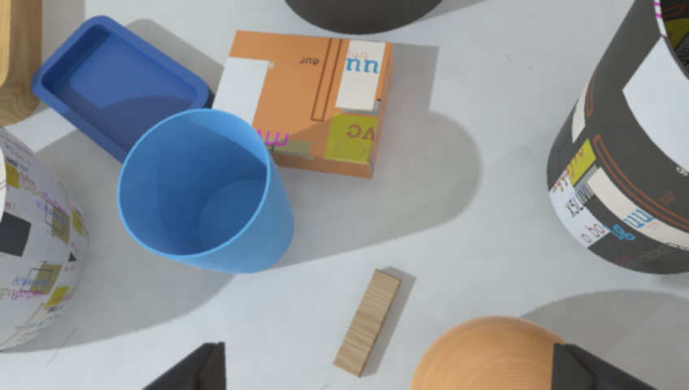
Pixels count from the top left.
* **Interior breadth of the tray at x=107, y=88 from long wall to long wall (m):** 0.053
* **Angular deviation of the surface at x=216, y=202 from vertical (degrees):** 90
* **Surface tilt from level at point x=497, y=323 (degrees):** 63
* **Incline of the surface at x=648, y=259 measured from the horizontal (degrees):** 89
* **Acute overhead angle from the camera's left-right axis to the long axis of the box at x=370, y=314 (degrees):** 65
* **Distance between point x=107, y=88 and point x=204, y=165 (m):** 0.107
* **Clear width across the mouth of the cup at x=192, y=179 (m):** 0.063
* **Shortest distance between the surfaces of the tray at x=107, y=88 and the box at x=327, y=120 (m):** 0.007
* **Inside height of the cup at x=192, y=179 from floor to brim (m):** 0.066
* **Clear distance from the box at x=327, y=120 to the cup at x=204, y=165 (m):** 0.009
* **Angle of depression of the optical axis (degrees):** 69
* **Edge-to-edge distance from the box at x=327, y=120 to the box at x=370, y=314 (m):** 0.050
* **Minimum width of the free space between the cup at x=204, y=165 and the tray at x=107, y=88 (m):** 0.033
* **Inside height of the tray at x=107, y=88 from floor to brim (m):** 0.010
